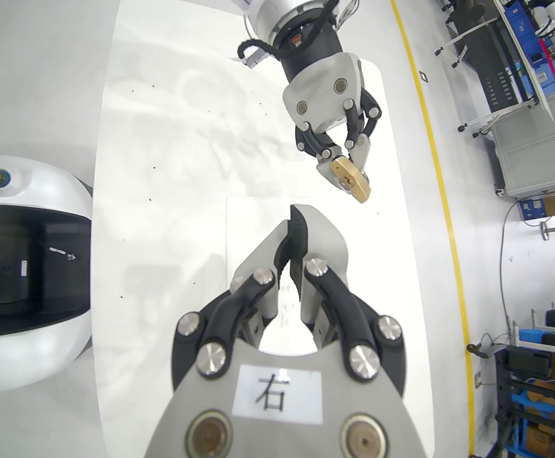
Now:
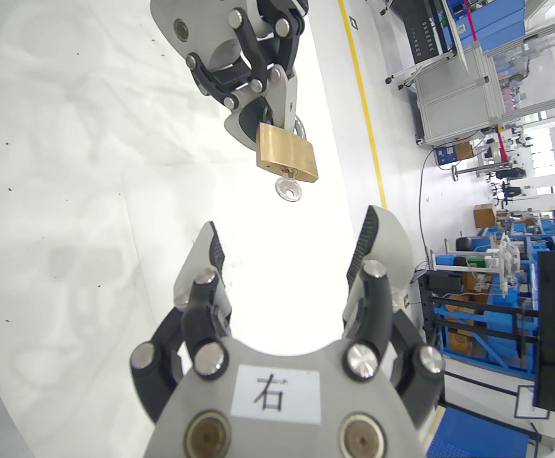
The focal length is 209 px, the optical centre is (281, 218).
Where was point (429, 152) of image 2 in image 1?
[511, 204]
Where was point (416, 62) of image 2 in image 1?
[492, 111]
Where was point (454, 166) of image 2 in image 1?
[543, 223]
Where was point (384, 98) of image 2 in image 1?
[456, 146]
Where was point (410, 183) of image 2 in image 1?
[489, 238]
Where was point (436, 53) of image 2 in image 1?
[515, 102]
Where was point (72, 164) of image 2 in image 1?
[195, 188]
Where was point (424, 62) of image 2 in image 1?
[501, 110]
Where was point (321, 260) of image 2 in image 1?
[385, 303]
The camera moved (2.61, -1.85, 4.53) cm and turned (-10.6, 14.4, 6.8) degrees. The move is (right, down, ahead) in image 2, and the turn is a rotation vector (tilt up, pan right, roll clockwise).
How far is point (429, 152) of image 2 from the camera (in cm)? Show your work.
Same point in image 1: (511, 204)
Lens distortion: too large to triangulate
Estimated depth ≈ 322.3 cm
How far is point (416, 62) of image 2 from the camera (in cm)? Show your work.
Same point in image 1: (492, 111)
Lens distortion: too large to triangulate
Estimated depth ≈ 235.6 cm
